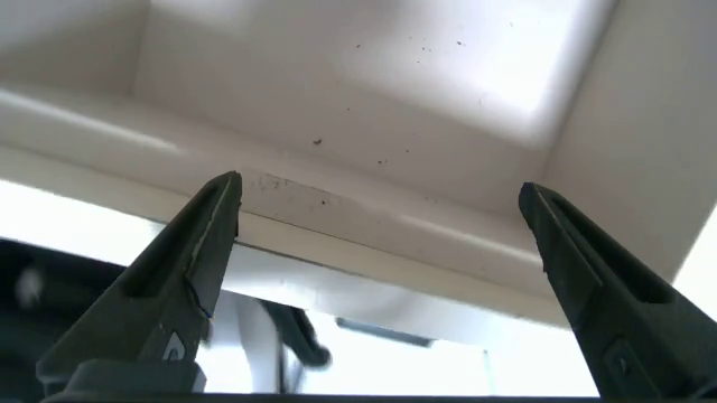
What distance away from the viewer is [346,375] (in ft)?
2.50

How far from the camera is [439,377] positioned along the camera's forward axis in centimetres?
78.1

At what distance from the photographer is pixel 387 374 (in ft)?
2.52
